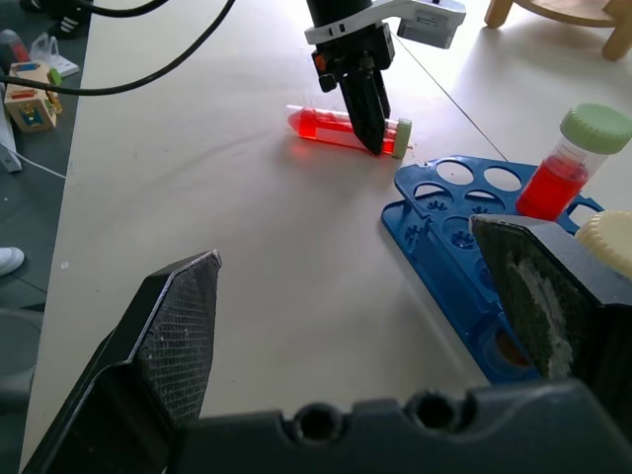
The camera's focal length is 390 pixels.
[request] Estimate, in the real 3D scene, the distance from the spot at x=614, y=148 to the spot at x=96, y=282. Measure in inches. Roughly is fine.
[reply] 12 inches
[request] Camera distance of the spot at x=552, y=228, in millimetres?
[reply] 76 millimetres
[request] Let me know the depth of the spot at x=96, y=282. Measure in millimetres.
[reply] 240 millimetres
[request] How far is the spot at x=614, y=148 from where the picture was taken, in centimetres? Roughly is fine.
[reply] 20 centimetres
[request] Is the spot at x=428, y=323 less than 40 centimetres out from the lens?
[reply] yes
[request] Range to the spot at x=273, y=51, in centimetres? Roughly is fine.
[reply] 45 centimetres
